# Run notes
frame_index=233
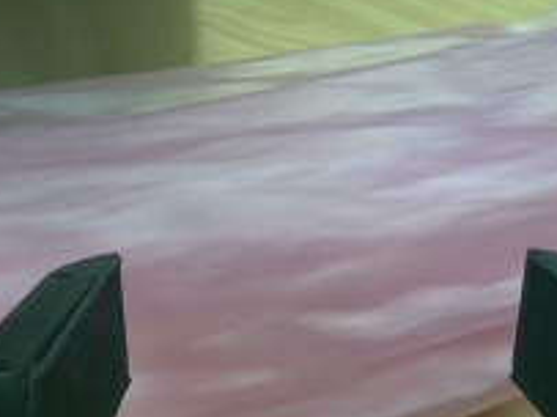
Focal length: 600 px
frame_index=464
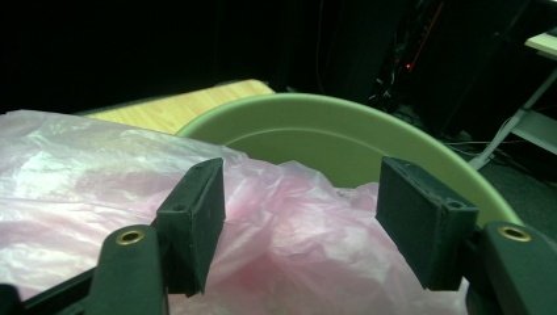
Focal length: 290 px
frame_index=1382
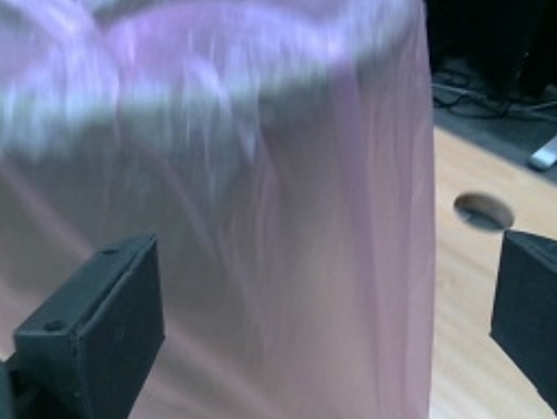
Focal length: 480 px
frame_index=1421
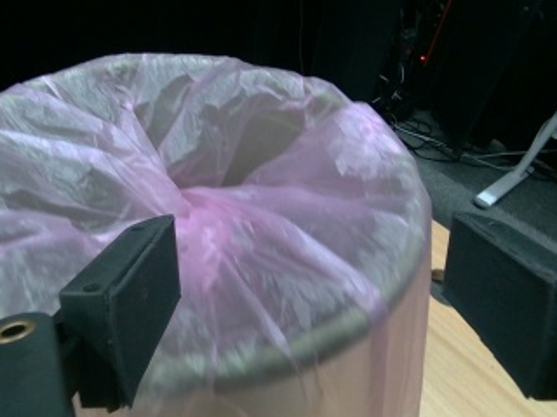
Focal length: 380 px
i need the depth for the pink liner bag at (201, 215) Roughly 17 centimeters
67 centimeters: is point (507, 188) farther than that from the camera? Yes
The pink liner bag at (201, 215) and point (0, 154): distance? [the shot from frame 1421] Roughly 9 centimeters
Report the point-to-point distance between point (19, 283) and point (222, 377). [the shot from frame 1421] Roughly 6 centimeters
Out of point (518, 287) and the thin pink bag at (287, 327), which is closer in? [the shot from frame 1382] Point (518, 287)
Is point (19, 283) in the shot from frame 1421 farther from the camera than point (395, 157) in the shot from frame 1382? No
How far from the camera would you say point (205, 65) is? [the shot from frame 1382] Roughly 12 centimeters
